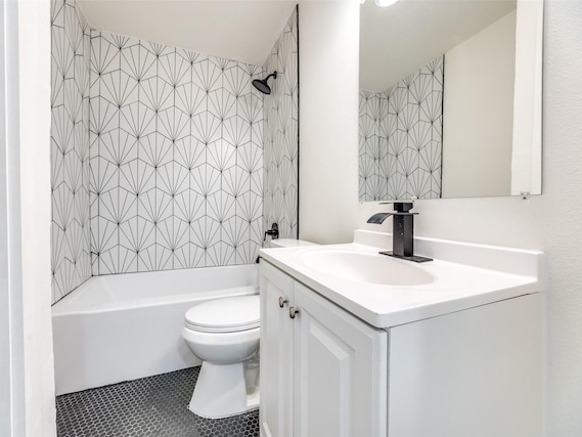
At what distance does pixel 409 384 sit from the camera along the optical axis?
445mm

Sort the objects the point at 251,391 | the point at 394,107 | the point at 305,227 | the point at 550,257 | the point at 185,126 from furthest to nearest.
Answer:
the point at 185,126 → the point at 305,227 → the point at 251,391 → the point at 394,107 → the point at 550,257

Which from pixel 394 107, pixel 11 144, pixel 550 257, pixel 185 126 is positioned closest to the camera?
pixel 11 144

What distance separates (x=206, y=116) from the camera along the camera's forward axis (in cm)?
241

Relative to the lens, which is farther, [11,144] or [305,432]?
[305,432]

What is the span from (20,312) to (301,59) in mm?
1874

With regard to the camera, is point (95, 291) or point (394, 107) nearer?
point (394, 107)

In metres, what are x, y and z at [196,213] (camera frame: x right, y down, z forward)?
(-0.83, -0.05, 2.44)

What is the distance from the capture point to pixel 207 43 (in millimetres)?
2242

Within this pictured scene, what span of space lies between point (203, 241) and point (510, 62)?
2.31 meters

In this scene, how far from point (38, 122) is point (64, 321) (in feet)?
4.66

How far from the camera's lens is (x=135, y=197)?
2.26 metres

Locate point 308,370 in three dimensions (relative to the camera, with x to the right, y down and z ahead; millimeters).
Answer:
(43, 368, 662)

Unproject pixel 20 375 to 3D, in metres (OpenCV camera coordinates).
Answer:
(-0.37, 0.21, 0.38)

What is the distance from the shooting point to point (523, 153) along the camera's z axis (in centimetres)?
67

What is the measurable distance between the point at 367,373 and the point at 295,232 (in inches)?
58.2

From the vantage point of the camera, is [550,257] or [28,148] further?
[550,257]

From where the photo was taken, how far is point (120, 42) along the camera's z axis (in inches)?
84.9

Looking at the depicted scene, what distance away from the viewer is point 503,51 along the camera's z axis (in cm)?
72

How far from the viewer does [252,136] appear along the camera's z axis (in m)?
2.58

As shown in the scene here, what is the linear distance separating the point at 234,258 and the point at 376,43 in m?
2.02

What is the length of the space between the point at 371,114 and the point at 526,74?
58 cm

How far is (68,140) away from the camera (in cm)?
171
